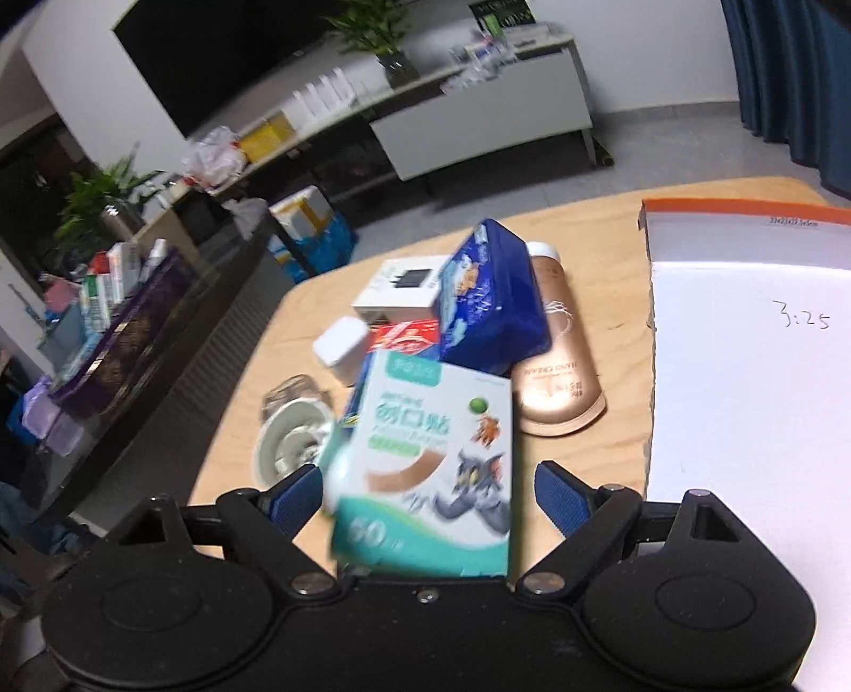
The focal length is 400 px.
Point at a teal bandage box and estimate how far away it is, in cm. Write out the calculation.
Location: (426, 468)
Opposite edges: (349, 454), (510, 482)
Span in pixels = √((510 − 349)² + (482 − 454)²) = 163 px
True span ≈ 6.8 cm
Distance from the camera = focal length × true span / span in pixels = 400 × 6.8 / 163 = 16.7 cm
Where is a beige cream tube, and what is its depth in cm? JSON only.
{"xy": [558, 366], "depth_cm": 20.3}
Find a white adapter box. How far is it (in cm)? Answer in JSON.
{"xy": [400, 287], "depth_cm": 29.7}
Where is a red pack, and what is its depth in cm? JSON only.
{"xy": [408, 335], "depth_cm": 26.5}
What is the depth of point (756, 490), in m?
0.128
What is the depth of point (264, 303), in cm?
57.2
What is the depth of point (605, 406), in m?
0.194
